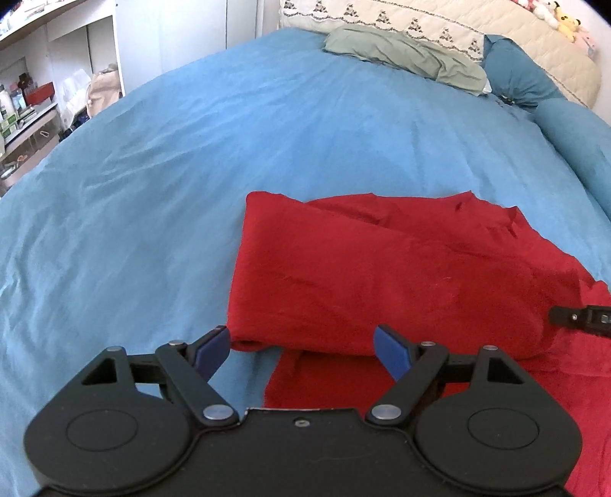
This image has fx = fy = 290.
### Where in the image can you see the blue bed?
(191, 172)

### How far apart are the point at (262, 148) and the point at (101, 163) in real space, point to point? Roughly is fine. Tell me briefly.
I'd say 9 inches.

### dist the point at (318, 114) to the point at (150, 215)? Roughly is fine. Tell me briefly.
12 inches

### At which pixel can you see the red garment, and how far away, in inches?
(382, 275), 8 inches

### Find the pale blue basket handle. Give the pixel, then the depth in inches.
No pale blue basket handle in view, so I can't say.

